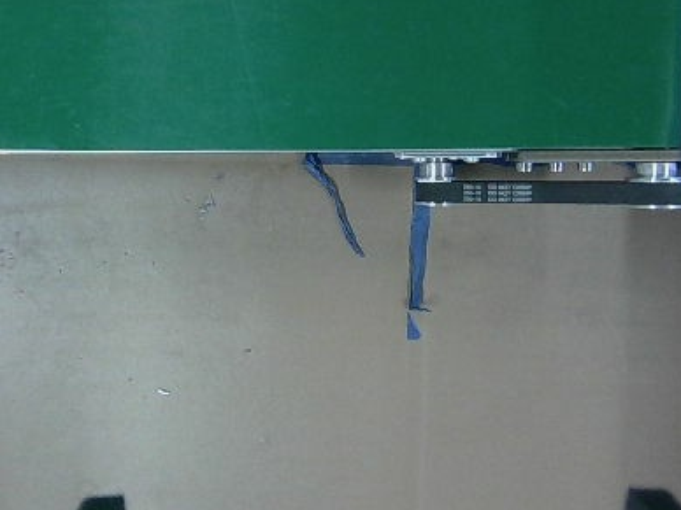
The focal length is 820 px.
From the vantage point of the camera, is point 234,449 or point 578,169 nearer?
point 578,169

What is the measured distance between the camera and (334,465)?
467mm

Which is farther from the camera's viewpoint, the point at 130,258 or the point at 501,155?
the point at 130,258

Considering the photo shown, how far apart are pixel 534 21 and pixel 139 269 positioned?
24.3 centimetres

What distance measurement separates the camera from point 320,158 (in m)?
0.445

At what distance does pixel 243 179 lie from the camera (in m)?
0.445

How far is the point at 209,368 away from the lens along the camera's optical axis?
1.503ft

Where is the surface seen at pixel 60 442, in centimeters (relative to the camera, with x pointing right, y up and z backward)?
(-15.8, -10.6, -46.1)

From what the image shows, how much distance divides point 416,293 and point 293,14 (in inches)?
6.70

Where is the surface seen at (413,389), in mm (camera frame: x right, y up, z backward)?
(41, -75, -463)

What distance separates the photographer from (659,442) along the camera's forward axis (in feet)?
1.545

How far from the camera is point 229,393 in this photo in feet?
1.510

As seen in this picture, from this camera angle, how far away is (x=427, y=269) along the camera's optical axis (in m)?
0.454

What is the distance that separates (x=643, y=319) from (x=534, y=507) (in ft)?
0.402

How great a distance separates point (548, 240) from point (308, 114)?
0.536 feet

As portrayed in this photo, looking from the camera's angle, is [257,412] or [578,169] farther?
[257,412]

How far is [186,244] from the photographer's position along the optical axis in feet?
1.472

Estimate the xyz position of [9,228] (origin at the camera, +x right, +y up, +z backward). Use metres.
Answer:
(-0.183, 0.014, -0.444)

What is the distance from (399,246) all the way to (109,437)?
0.195 m

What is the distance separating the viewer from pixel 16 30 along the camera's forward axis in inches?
14.33

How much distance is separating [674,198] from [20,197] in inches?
13.22
